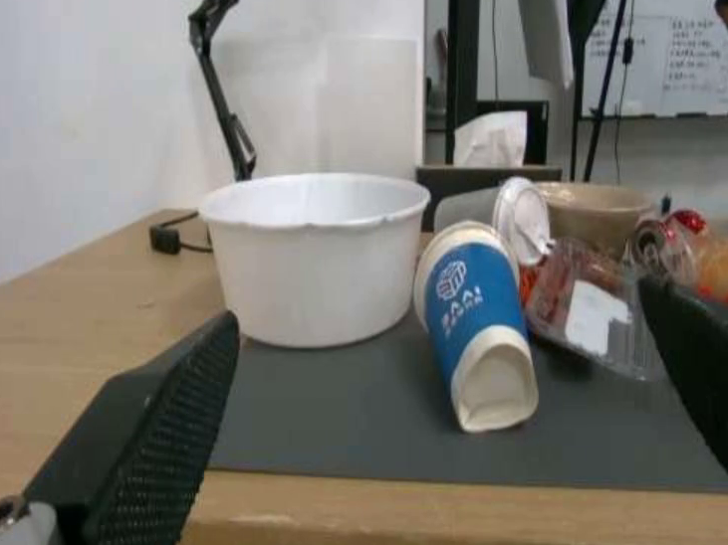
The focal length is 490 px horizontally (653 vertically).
Q1. Distance between the spot at (332, 357) and the spot at (491, 4) please
A) 239.4 centimetres B) 161.6 centimetres
A1. A) 239.4 centimetres

Q2. Tell me which of the spot at (491, 4) and the spot at (144, 77) sits nearer to the lens.
A) the spot at (491, 4) B) the spot at (144, 77)
A2. B) the spot at (144, 77)

Q3. Tell me the distance from the viewpoint to the spot at (221, 180).
A) 89.6 centimetres B) 176.0 centimetres
A3. A) 89.6 centimetres

Q4. Judging by depth only, is the spot at (332, 357) nearer to the viewer than the spot at (618, 67)?
A) No B) Yes
A4. B) Yes

